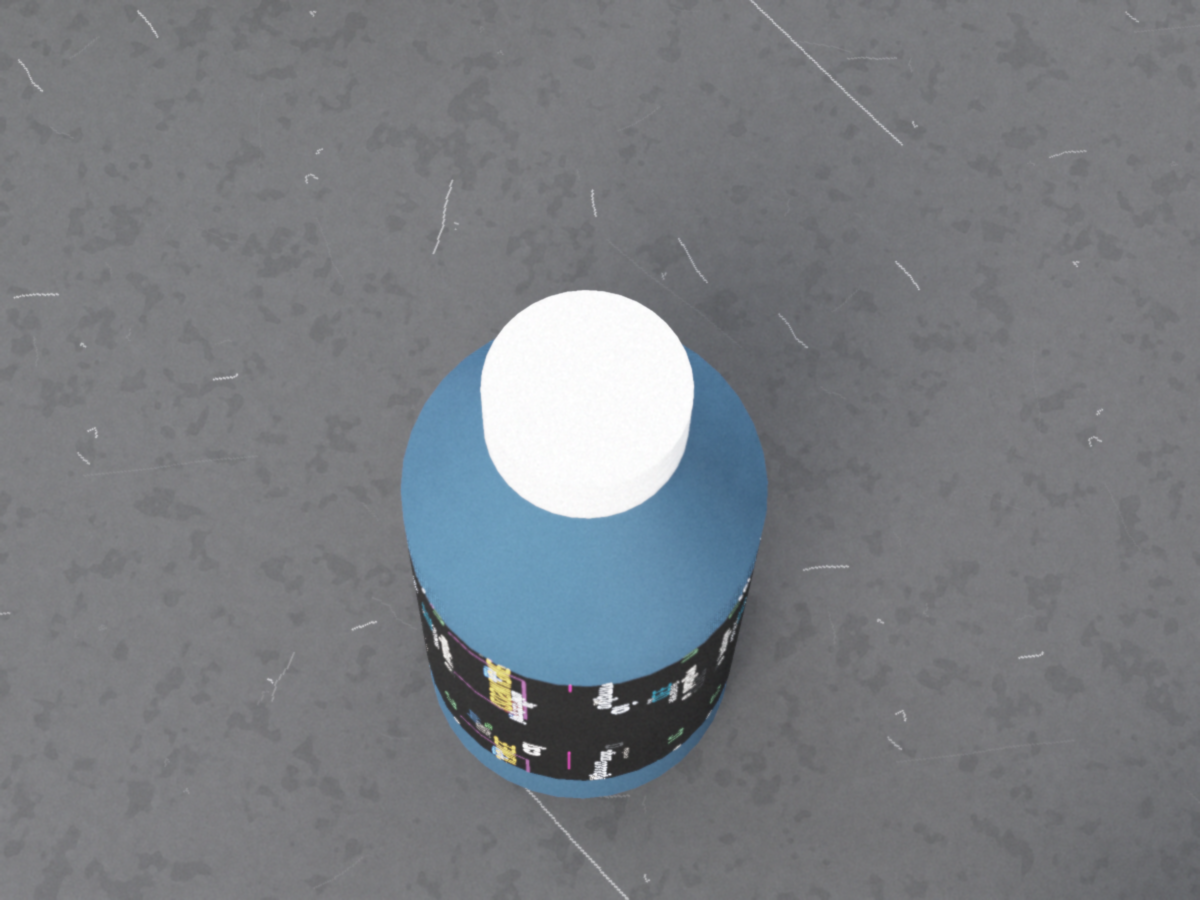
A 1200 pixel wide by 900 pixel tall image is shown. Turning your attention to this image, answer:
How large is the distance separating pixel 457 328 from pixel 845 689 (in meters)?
0.11

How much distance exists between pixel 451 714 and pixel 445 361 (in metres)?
0.08

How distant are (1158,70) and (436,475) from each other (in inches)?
8.65

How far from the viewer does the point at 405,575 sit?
49.2 centimetres

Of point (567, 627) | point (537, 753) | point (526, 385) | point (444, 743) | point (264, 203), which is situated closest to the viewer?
point (526, 385)

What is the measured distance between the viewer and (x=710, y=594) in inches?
15.32

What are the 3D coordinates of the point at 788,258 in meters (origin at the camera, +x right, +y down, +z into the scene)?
(0.038, -0.039, 0.516)

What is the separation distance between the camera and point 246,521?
1.624ft

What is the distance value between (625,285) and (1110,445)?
10.2 centimetres

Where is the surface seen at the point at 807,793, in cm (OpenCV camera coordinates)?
(3.9, 6.5, 47.8)

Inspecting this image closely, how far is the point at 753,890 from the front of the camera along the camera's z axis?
0.47 metres

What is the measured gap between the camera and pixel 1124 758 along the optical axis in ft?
1.58

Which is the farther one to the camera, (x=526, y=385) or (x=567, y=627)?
(x=567, y=627)

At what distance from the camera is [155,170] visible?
0.52 m

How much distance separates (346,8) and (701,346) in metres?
0.11

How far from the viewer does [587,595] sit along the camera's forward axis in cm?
37.9

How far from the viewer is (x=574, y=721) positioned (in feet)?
1.39

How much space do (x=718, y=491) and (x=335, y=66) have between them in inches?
7.28

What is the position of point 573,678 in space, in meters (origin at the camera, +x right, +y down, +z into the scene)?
(-0.004, 0.036, 0.397)

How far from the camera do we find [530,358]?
361 mm

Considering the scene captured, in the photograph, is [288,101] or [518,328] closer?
[518,328]

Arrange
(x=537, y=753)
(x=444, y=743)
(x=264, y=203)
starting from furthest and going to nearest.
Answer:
(x=264, y=203) > (x=444, y=743) > (x=537, y=753)

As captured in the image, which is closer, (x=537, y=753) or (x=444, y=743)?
(x=537, y=753)
